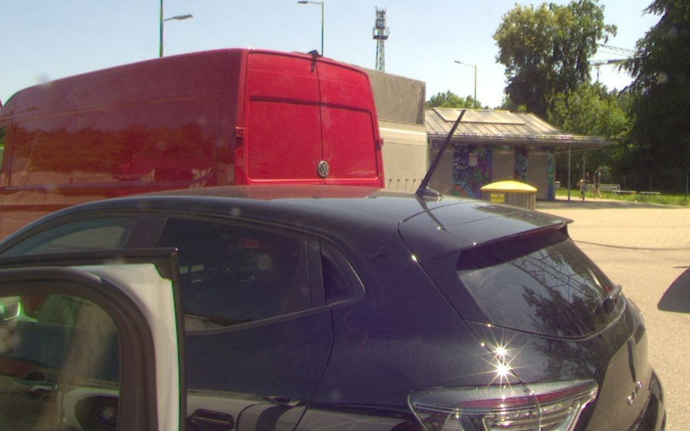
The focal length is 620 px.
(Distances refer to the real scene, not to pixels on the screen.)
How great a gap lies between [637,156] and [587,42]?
12.7m

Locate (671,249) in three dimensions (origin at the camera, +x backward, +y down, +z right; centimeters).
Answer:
(-1185, 69, 672)

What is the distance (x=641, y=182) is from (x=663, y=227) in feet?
140

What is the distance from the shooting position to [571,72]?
192 feet

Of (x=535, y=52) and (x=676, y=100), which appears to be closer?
(x=676, y=100)

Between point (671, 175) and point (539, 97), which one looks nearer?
point (671, 175)

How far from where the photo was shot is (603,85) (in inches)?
2457

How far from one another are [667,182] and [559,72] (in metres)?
17.8

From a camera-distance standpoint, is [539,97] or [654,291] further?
[539,97]

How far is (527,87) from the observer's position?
62300 millimetres

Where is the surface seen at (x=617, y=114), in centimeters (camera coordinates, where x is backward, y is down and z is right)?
(-6899, -1137, 3274)

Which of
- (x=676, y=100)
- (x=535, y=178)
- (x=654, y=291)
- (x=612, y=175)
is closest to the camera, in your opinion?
(x=654, y=291)

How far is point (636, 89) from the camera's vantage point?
50951 mm

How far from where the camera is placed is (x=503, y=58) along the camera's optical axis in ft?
202

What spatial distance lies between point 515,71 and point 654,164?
1983 cm

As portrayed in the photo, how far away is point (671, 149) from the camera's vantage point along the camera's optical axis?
50556 mm

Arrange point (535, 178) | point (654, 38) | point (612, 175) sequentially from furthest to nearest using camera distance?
point (612, 175) → point (654, 38) → point (535, 178)

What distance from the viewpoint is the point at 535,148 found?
2908 centimetres

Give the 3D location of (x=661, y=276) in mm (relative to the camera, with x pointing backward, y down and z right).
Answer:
(-8800, 897, 4817)

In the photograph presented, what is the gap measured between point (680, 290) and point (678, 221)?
12.1 meters

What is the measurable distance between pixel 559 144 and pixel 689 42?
29.0 m

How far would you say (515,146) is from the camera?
29.1 metres

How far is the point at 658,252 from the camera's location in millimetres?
11524
